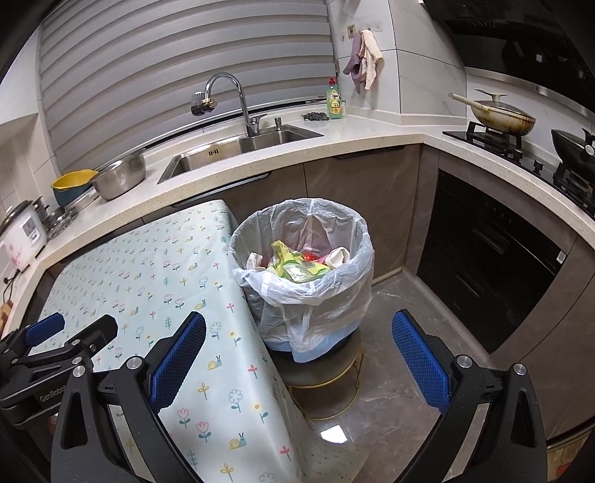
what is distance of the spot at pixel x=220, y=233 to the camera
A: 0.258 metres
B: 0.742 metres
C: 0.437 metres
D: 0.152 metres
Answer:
C
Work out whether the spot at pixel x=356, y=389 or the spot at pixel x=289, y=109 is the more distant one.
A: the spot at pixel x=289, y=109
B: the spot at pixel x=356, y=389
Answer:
A
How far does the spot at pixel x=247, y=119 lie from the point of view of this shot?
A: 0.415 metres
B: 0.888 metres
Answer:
B
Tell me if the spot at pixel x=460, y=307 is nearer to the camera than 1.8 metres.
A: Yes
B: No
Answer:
A
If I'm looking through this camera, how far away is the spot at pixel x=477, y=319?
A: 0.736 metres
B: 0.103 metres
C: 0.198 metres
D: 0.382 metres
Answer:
A
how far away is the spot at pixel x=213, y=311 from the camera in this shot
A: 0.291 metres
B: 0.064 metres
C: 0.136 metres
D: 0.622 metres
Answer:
A
